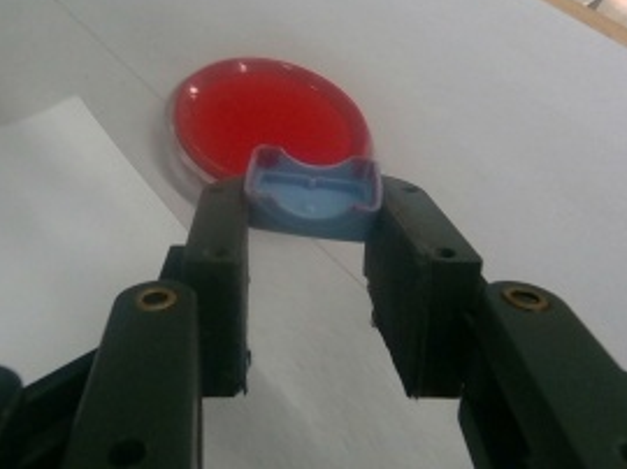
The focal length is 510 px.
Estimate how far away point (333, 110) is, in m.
0.205
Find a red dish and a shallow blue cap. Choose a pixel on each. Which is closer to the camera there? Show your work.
Red dish: pixel (265, 121), depth ≈ 19.3 cm
Shallow blue cap: pixel (312, 189), depth ≈ 8.5 cm
Depths: 8.5 < 19.3
Answer: shallow blue cap
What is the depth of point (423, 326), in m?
0.069
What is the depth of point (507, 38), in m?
0.308
